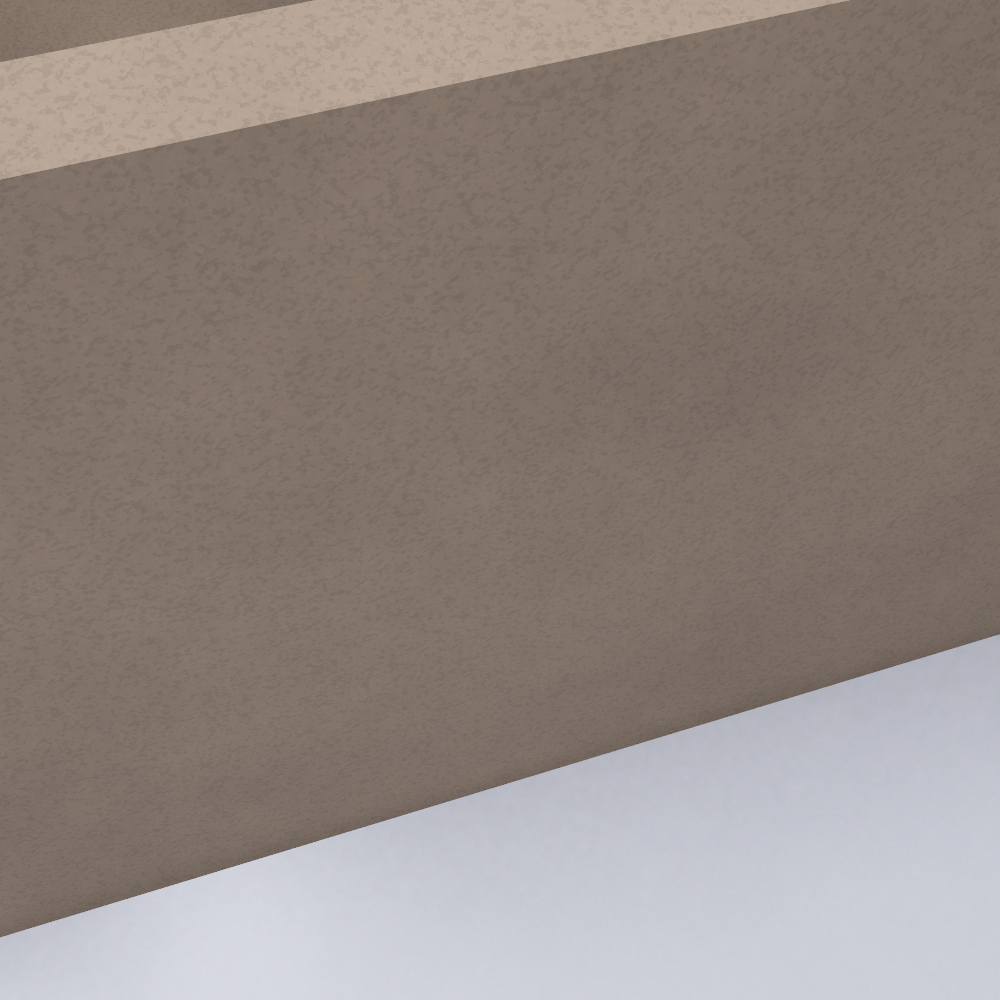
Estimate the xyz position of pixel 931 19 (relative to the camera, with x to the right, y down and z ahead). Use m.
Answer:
(0.042, -0.046, 0.158)

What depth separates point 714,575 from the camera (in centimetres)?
24.7

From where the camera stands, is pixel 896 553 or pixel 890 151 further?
pixel 896 553

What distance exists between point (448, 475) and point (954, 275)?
6.6cm

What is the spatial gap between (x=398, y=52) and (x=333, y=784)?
5.83 inches

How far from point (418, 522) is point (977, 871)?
13.8 centimetres

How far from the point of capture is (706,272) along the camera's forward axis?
7.13 inches

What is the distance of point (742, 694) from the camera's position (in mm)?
293

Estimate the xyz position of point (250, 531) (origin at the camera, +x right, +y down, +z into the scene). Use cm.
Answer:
(-3.0, 0.4, 19.5)

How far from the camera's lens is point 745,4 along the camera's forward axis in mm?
152

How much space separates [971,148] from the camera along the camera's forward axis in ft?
0.584

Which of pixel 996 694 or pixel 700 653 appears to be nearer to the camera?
pixel 700 653

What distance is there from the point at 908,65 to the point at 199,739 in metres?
0.136

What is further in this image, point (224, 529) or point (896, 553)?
point (896, 553)

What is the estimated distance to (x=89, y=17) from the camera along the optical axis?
386mm

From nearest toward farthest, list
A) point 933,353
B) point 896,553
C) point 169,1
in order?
point 933,353 → point 896,553 → point 169,1

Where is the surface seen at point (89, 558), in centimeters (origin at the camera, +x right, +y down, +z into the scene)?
(-4.7, 0.7, 18.8)

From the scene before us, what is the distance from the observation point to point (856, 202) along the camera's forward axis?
0.179m

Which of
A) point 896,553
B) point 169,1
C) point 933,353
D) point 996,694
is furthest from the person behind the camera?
point 169,1

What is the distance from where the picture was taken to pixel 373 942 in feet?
0.903

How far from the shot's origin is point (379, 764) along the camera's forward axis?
0.870ft

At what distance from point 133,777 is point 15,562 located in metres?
0.065

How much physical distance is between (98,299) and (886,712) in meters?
0.193
